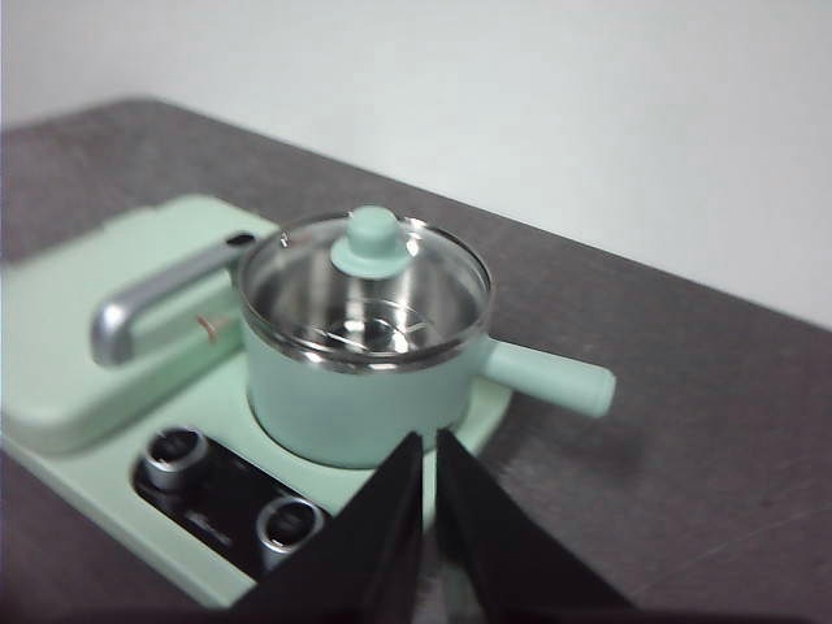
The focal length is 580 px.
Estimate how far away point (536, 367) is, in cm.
35.7
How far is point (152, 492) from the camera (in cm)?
32.8
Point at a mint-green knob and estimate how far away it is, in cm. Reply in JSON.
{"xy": [371, 252], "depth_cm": 34.2}
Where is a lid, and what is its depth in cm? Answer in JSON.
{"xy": [365, 289], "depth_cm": 40.8}
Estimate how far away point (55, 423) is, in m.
0.328
